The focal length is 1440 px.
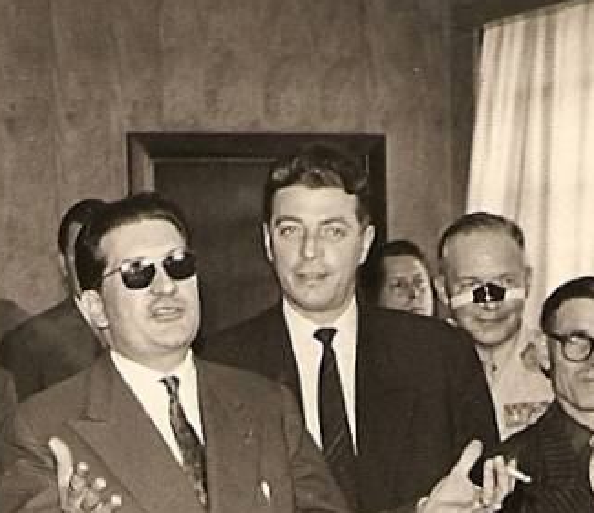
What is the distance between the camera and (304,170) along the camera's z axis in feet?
8.17

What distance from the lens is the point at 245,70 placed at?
14.4 feet

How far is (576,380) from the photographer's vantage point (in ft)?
8.25

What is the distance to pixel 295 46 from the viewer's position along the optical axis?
444cm

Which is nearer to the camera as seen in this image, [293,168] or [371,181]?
[293,168]

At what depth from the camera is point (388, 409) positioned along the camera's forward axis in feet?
8.39

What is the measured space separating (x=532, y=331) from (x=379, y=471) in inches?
70.4

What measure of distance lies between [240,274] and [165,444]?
1413mm

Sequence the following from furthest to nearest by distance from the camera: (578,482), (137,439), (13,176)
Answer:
(13,176) → (578,482) → (137,439)

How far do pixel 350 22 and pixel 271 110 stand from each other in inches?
14.1

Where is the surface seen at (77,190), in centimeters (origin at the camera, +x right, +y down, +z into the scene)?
(-64, -19, 423)

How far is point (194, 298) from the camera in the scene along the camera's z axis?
2119 millimetres

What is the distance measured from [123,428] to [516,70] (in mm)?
2662

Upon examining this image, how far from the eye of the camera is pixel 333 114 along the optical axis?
4.51 meters

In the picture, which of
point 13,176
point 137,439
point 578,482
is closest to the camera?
point 137,439

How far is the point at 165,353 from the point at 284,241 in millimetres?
456

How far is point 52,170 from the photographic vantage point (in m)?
4.21

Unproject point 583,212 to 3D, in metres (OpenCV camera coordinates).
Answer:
(0.87, -0.13, 4.40)

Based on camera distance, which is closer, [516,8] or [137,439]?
[137,439]

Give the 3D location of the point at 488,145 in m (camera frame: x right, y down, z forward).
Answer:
(0.60, -0.35, 4.58)

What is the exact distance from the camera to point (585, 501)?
244cm

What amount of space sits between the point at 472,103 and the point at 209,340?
7.03ft
